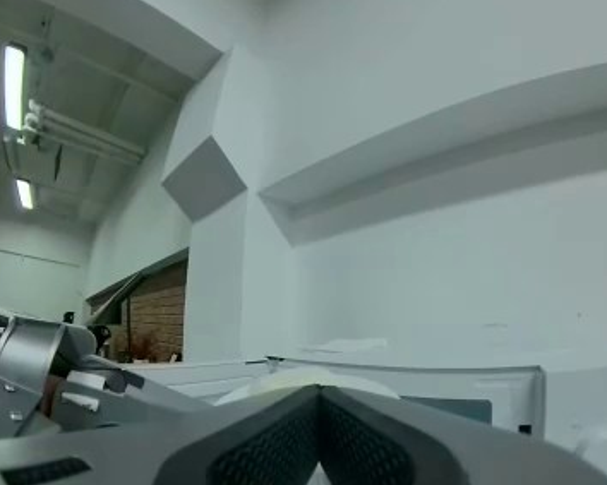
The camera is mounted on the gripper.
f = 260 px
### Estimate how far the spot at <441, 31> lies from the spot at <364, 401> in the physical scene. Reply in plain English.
About 79.9 cm apart.

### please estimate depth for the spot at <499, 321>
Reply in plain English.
It's about 44.0 cm away.

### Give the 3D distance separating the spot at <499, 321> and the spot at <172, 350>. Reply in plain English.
I'd say 170.6 cm.

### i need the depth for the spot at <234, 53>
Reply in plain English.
About 91.3 cm from the camera.

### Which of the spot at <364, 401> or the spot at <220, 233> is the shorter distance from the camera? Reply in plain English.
The spot at <364, 401> is closest.

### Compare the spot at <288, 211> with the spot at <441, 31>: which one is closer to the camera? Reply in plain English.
The spot at <441, 31> is closest.

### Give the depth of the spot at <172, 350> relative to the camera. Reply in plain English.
I'd estimate 148.6 cm.

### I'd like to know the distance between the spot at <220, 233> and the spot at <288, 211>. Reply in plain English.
Looks like 25.2 cm.

